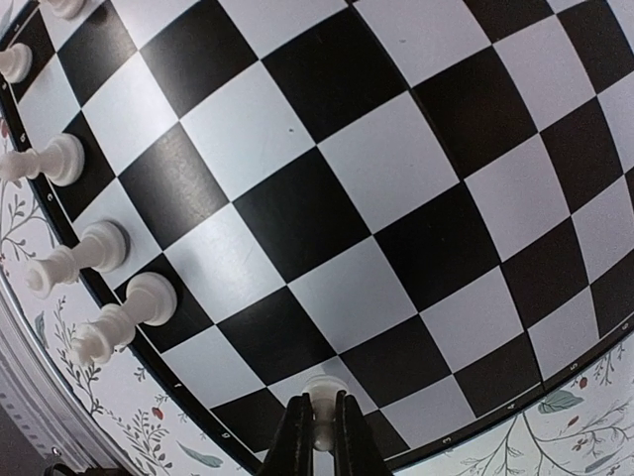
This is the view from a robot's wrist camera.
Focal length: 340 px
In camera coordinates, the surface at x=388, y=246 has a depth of 102 mm.
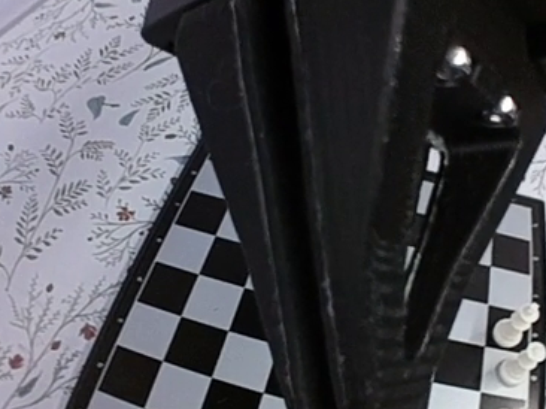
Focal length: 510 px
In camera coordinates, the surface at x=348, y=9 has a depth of 66 mm.
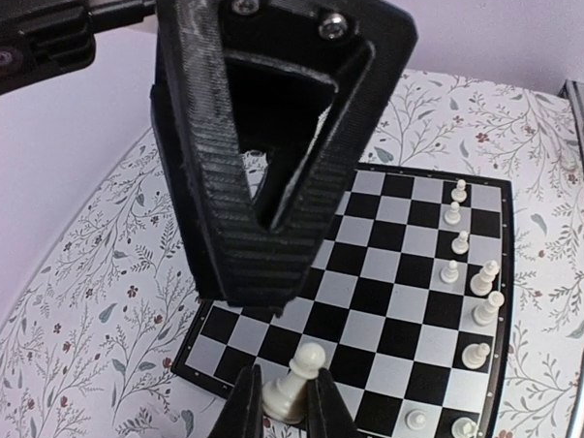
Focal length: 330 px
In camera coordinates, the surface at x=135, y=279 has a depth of 374 mm.
